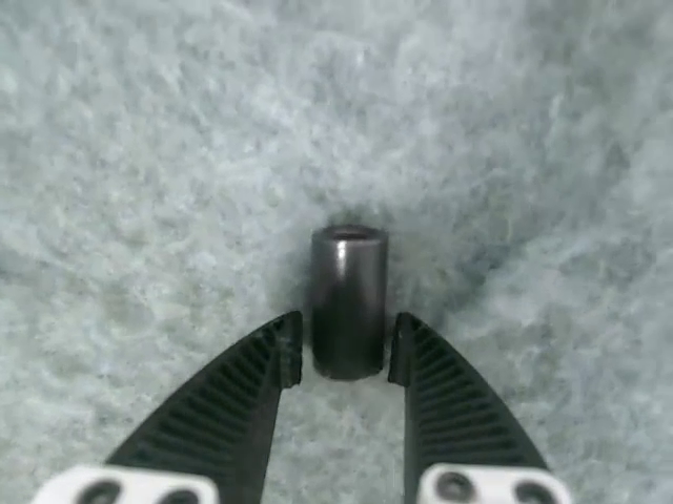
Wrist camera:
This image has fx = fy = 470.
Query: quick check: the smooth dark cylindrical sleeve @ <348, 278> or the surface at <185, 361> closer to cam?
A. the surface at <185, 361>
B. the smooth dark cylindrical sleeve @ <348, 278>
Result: B
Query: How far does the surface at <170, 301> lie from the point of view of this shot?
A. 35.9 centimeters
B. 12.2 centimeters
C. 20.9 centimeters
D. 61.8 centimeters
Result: B
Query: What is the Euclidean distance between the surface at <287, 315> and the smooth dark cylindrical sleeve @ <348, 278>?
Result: 2.0 centimeters
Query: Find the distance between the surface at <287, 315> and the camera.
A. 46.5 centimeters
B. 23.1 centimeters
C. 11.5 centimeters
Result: C
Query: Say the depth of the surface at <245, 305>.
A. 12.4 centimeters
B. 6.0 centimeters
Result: A
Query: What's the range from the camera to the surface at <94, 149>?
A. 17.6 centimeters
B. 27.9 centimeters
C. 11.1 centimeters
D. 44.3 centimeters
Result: C
